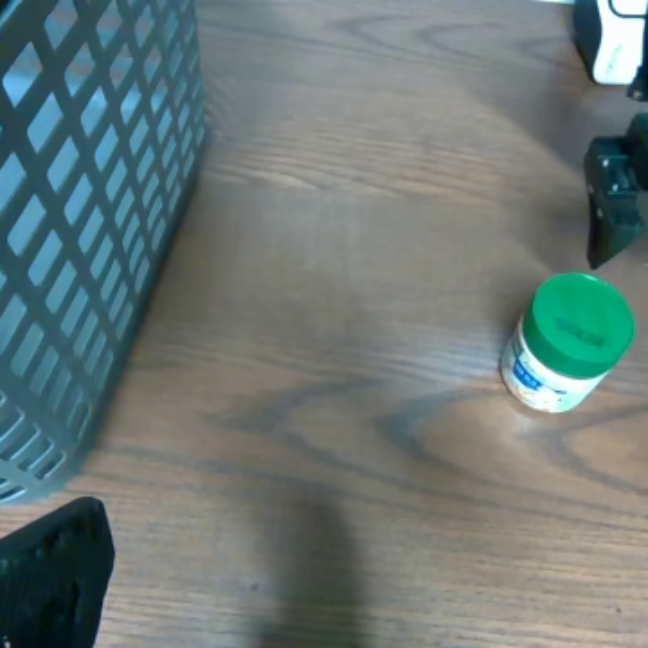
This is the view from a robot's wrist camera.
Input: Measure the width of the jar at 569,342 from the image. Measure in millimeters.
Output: Approx. 60 mm.
